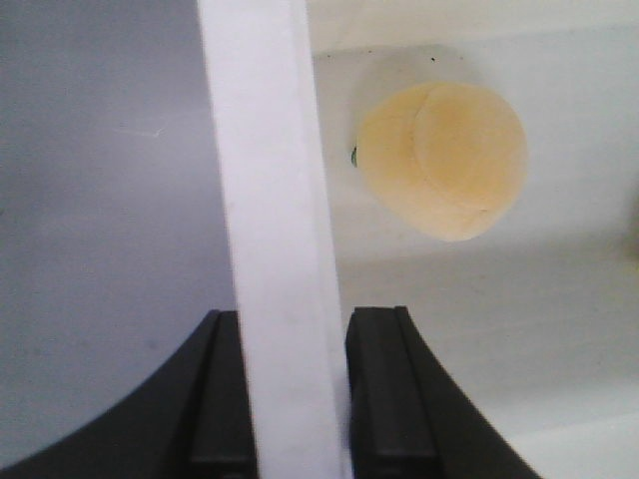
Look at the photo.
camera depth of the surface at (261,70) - 7.8 centimetres
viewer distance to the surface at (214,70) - 7.7 centimetres
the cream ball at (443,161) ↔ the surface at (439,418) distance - 17.7 centimetres
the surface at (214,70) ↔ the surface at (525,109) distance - 27.5 centimetres
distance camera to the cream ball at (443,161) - 23.6 centimetres
